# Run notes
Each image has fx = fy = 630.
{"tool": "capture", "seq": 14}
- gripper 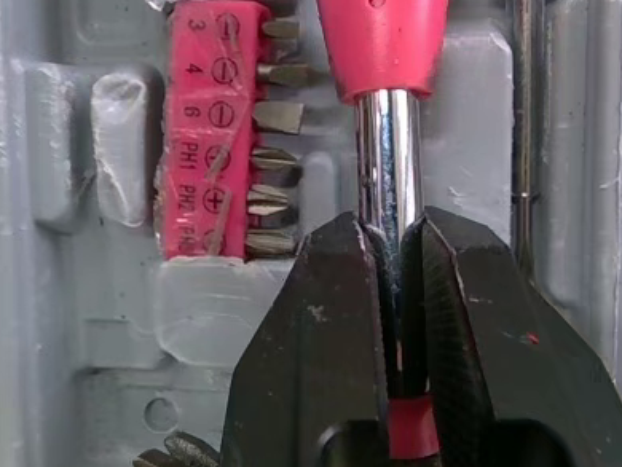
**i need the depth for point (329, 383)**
63 mm

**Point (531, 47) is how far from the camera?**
101 mm

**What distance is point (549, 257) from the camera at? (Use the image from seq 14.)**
104 mm

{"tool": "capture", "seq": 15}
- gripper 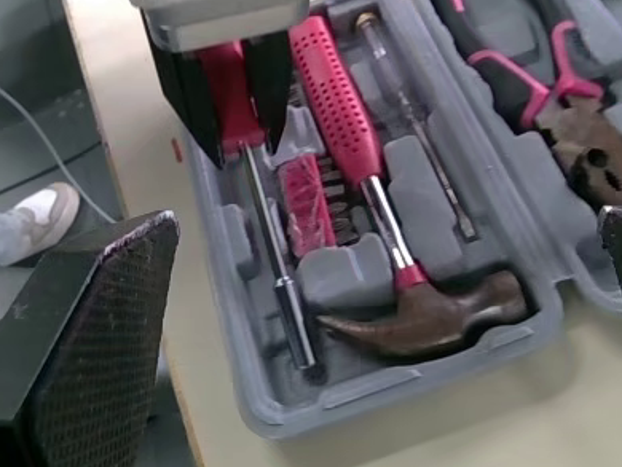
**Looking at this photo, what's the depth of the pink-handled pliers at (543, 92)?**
248 mm

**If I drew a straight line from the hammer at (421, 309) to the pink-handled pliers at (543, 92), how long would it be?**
104 mm

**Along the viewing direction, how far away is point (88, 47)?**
349 mm

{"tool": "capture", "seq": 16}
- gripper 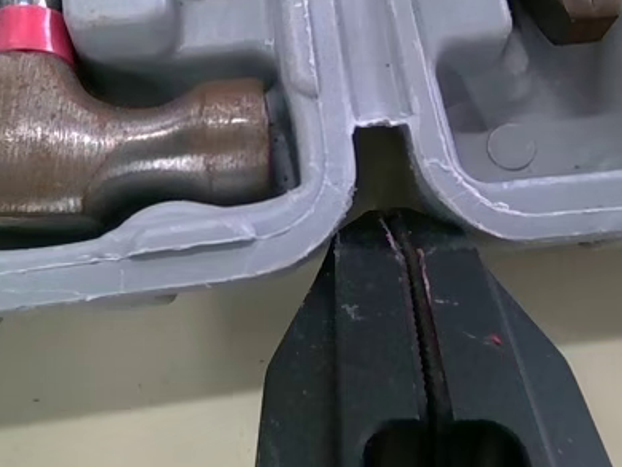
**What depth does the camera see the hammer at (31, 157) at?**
86 mm

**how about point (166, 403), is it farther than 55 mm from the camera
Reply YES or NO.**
YES

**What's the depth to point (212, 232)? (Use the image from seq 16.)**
78 mm

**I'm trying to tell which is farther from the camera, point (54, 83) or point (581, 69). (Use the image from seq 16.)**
point (581, 69)

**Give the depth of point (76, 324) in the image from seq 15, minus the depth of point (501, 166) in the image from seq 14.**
-38 mm

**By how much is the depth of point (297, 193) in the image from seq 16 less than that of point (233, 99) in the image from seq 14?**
30 mm

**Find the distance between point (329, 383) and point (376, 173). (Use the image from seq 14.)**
42 mm

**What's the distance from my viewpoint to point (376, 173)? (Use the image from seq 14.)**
96 mm

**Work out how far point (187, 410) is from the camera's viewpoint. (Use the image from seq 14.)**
131 mm

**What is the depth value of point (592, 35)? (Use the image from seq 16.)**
100 mm

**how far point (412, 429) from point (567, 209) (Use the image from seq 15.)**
99 mm

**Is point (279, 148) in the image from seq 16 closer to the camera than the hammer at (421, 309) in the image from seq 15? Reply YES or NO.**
YES

